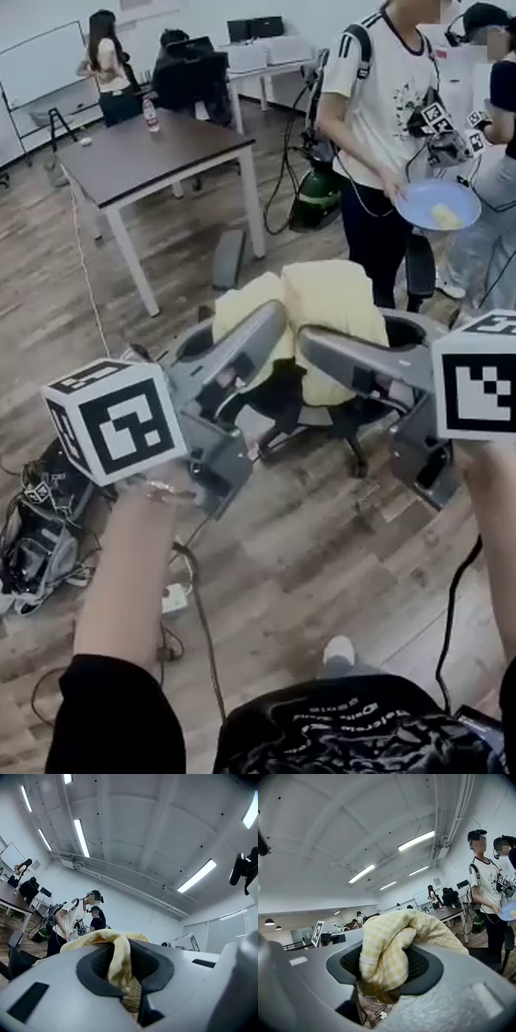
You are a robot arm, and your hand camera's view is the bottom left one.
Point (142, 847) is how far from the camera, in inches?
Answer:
Approximately 84.0 in.
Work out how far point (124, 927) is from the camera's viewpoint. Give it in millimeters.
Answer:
Approximately 2567 mm.
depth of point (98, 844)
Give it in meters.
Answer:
Approximately 2.290 m.
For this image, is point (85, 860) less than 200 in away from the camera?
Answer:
Yes.
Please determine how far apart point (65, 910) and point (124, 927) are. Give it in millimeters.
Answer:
Approximately 2084 mm.
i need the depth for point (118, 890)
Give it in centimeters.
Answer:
Approximately 305.4 cm.
